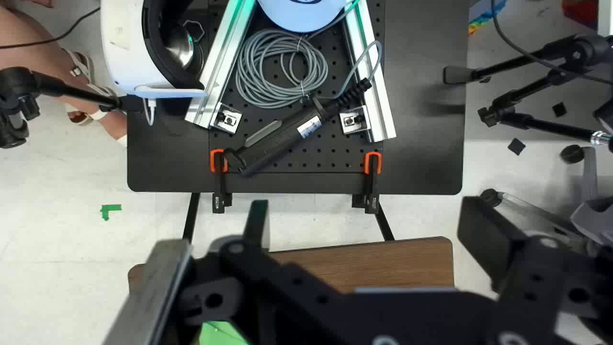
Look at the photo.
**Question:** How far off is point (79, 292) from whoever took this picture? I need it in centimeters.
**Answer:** 132.4 cm

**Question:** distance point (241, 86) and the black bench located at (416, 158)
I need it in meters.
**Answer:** 0.357 m

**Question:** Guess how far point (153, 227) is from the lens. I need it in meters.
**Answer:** 1.343 m

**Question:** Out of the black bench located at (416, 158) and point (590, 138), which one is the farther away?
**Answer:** the black bench located at (416, 158)

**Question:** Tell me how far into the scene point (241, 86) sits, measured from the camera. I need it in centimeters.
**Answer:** 63.9 cm

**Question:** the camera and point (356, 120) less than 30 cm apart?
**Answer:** no

